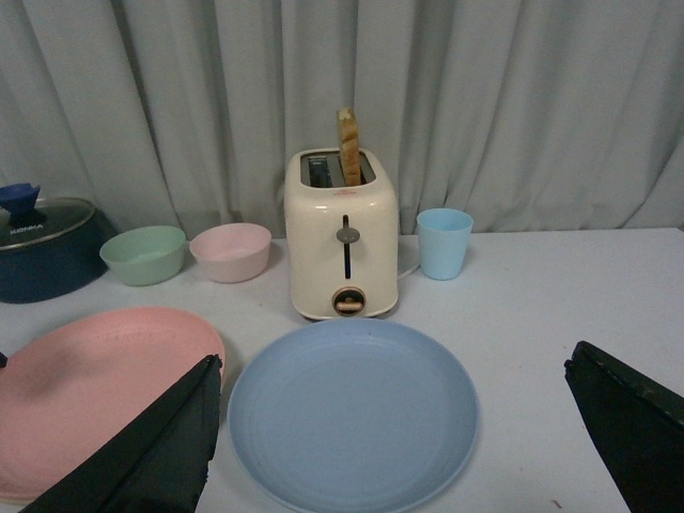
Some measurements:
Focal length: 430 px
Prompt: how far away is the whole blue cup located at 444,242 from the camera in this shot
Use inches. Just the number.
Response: 22

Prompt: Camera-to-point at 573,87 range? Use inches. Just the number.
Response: 23

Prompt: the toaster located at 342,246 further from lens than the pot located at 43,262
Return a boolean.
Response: False

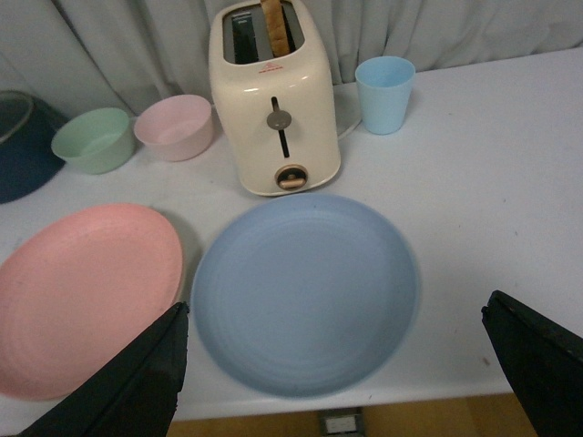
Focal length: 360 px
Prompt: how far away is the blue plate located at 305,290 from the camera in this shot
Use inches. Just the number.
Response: 15

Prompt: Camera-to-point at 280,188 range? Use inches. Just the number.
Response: 17

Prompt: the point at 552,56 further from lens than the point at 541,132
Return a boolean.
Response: True

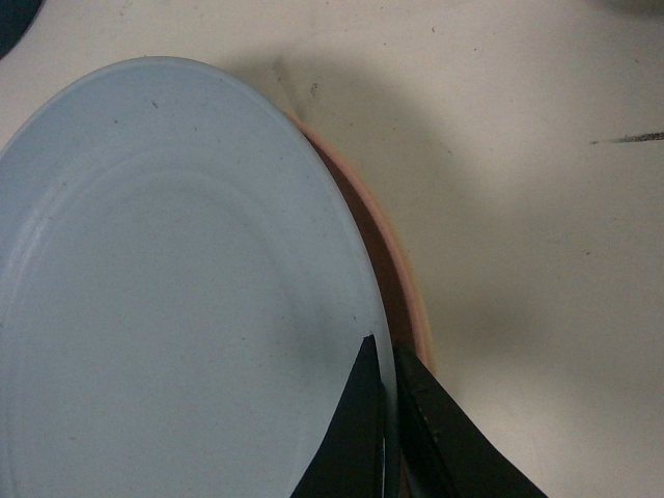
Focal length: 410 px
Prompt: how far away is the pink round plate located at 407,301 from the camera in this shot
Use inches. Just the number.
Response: 5

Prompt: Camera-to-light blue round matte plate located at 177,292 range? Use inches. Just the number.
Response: 6

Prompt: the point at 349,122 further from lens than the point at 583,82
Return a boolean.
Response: True

